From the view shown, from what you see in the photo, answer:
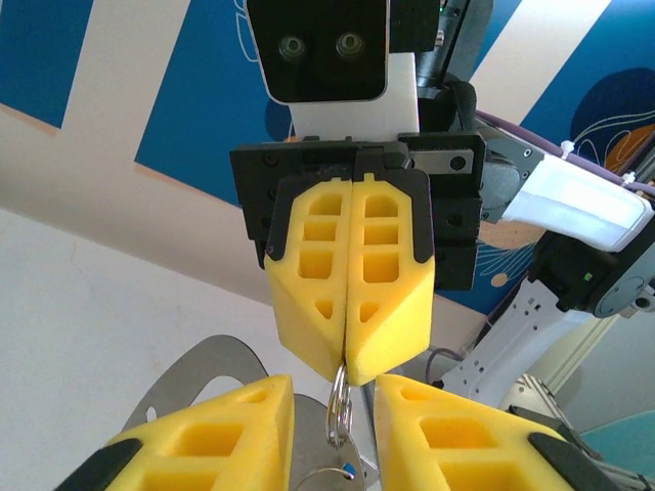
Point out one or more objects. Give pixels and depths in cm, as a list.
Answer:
- grey tag (194, 373): 53.2 cm

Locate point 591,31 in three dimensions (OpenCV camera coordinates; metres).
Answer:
(0.409, -0.333, 0.620)

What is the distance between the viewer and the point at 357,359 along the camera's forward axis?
3.98 inches

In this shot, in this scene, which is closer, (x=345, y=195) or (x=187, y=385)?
(x=345, y=195)

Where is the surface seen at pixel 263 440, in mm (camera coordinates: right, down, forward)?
(-10, 31, 64)

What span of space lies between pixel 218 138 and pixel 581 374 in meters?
1.90

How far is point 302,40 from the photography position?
12.3 cm

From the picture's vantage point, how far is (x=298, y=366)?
2.105 feet

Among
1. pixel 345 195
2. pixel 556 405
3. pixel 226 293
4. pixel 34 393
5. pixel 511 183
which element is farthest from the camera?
pixel 556 405

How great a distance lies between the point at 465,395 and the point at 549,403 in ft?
1.98

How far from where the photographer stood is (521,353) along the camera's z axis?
481 mm

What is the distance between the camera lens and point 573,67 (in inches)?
25.35

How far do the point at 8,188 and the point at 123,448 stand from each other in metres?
0.77

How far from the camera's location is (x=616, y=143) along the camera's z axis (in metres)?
0.72

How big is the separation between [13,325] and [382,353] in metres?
0.52

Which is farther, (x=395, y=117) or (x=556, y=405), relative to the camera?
(x=556, y=405)

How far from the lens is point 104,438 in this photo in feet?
1.35

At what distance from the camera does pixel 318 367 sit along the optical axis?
4.40 inches
